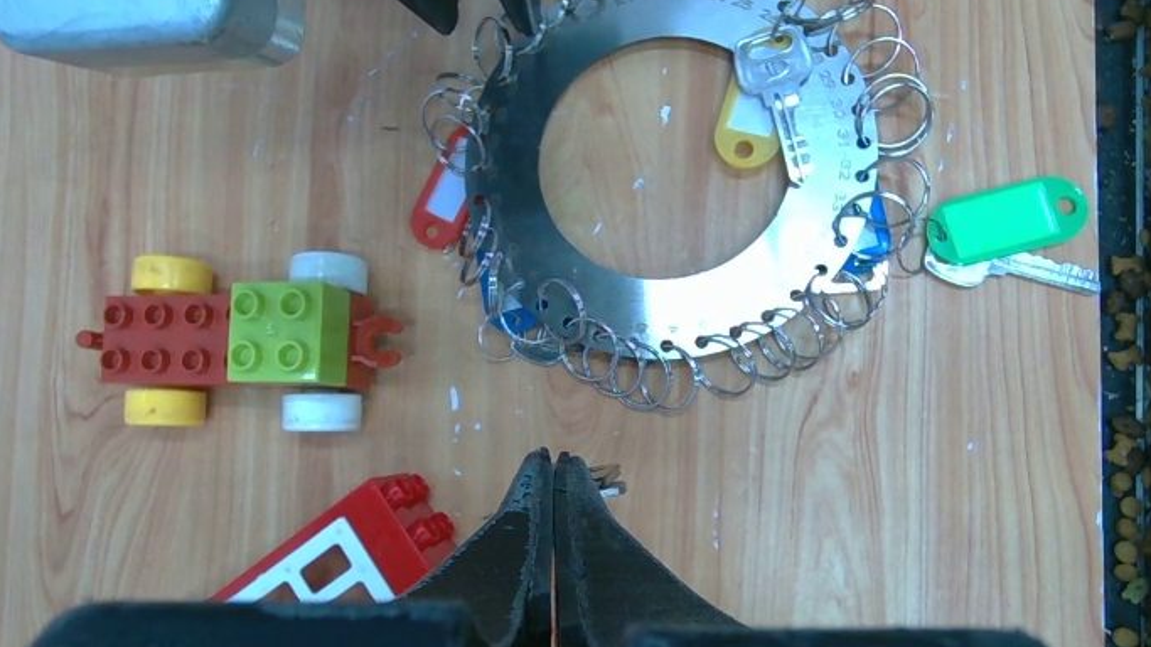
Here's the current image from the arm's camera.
[request] Does a 0.05 m opening suffice to grasp the green key tag across its width?
a: Yes
b: No
[reply] a
